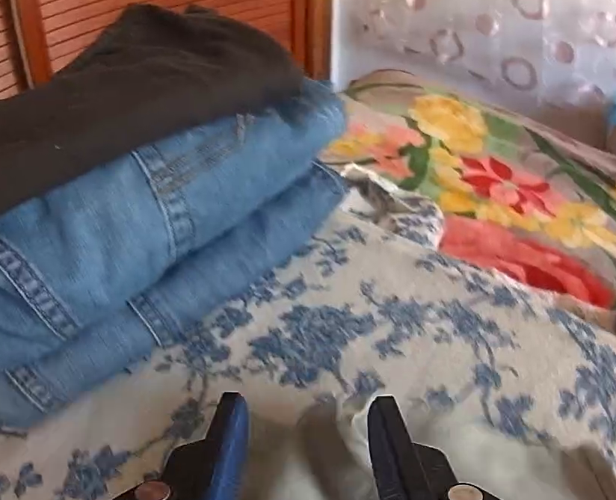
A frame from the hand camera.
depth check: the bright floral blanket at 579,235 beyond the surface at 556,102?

no

